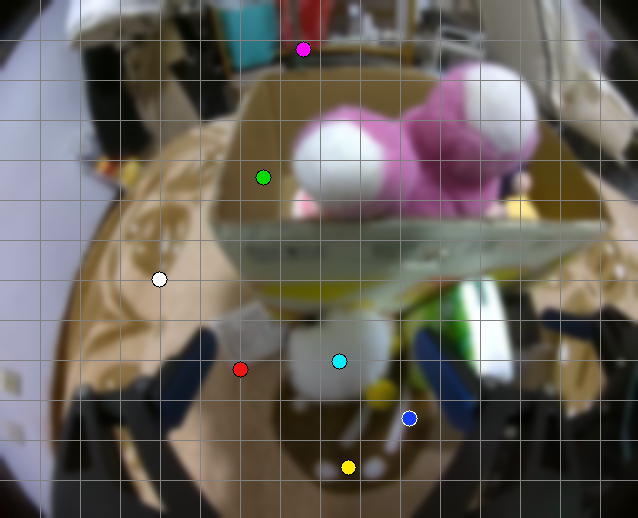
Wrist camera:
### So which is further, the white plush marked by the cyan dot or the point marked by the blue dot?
The point marked by the blue dot.

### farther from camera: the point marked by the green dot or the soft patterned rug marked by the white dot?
The soft patterned rug marked by the white dot.

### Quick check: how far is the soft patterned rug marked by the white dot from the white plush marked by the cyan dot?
~18.9 cm.

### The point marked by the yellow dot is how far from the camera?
~11.7 cm.

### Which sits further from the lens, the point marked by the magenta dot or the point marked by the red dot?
The point marked by the magenta dot.

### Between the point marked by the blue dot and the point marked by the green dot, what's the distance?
~18.5 cm.

